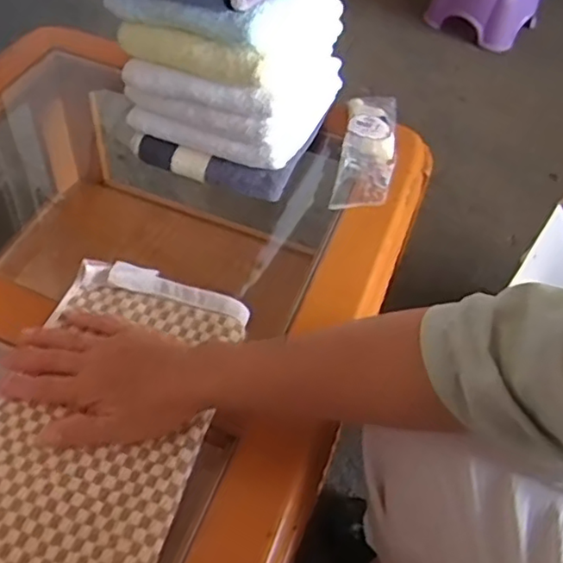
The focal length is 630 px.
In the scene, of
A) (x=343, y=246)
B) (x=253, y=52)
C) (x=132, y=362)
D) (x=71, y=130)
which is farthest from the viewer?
(x=71, y=130)

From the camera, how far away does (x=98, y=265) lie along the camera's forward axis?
0.55 m

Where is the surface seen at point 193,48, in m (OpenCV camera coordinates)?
(-0.081, -0.215, 0.564)

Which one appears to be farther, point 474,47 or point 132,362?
point 474,47

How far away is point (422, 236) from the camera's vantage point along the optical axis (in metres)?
1.13

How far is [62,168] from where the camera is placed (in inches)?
42.08

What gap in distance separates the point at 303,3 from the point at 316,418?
0.45 metres

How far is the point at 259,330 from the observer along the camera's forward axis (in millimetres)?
1032

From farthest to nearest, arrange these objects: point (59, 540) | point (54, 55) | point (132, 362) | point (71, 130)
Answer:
point (71, 130) > point (54, 55) > point (132, 362) > point (59, 540)

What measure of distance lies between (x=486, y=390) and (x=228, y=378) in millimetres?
176

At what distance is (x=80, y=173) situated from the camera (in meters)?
1.07

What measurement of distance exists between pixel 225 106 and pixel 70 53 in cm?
35.7

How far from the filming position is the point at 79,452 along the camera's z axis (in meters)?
0.47

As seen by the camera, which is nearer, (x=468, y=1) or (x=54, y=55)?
(x=54, y=55)

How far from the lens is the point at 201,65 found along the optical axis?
0.57 metres

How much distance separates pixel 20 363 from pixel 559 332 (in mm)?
399

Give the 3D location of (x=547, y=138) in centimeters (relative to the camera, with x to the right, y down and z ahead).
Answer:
(65.7, -35.5, 153.9)

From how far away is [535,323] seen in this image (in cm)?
35.3

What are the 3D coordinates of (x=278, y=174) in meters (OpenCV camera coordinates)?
(-0.003, -0.110, 0.635)

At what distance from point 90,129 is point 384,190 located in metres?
0.54

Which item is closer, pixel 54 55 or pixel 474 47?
pixel 54 55

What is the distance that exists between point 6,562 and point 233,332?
0.754 feet

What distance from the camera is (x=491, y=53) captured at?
1.57 metres
